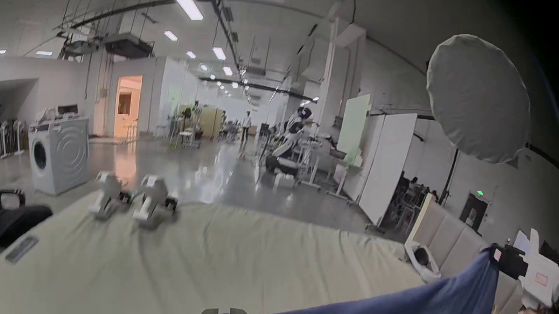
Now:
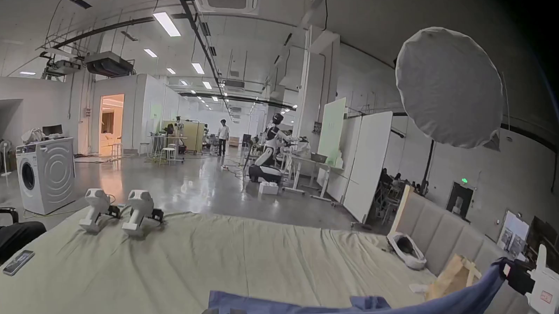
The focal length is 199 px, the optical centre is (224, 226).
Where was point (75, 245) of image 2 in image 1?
[82, 232]
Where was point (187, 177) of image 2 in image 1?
[202, 163]
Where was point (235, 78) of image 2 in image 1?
[256, 66]
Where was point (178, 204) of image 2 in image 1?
[191, 190]
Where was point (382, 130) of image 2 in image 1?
[404, 132]
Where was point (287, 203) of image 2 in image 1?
[302, 198]
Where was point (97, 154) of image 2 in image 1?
[112, 135]
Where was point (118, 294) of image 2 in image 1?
[124, 290]
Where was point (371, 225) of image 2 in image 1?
[385, 228]
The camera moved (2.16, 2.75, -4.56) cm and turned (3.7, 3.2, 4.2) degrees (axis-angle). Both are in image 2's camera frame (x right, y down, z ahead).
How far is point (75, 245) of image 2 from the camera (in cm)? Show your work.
Match in image 1: (82, 232)
Lens distortion: too large to triangulate
Estimated depth ≈ 62.4 cm
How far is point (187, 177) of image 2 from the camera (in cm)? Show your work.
Match in image 1: (202, 163)
Lens distortion: small
Corrected for the turn = (202, 163) rotated by (-3.7, -3.2, -4.2) degrees = (187, 179)
Shift in y = 179 - 177 = 2 px, too small to triangulate
Estimated depth ≈ 412.5 cm
